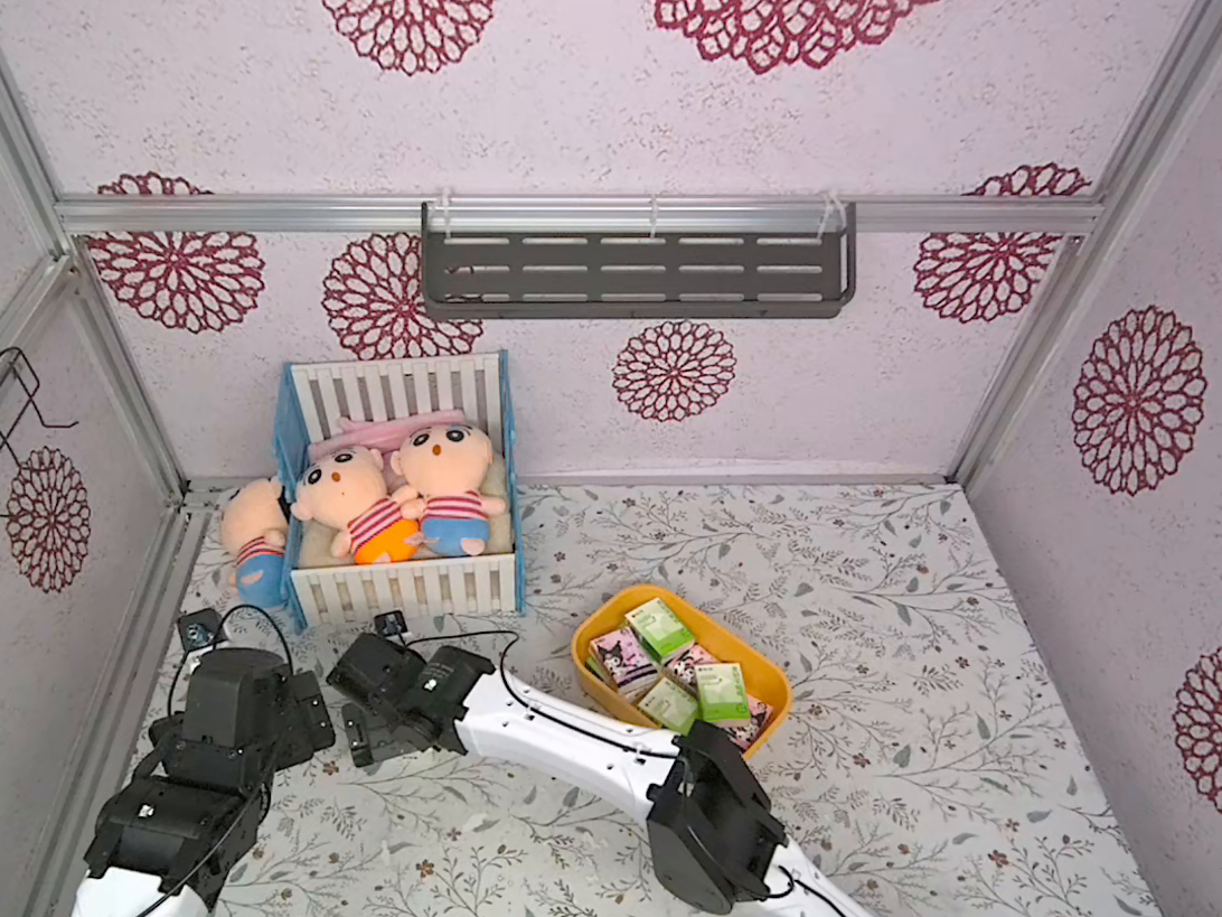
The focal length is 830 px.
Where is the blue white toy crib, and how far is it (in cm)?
(318, 391), 111.3 cm
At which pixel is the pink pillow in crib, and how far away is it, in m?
(383, 437), 1.153 m
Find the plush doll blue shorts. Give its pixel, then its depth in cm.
(443, 470), 105.0 cm
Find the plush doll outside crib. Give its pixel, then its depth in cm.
(252, 524), 108.3 cm
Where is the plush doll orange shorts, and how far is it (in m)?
(377, 521), 1.047 m
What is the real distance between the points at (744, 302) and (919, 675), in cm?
50.4
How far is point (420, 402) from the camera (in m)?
1.142
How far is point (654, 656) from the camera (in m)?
0.992
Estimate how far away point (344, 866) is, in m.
0.883
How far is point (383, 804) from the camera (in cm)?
92.4
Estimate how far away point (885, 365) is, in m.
1.149
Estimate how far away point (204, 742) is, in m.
0.560
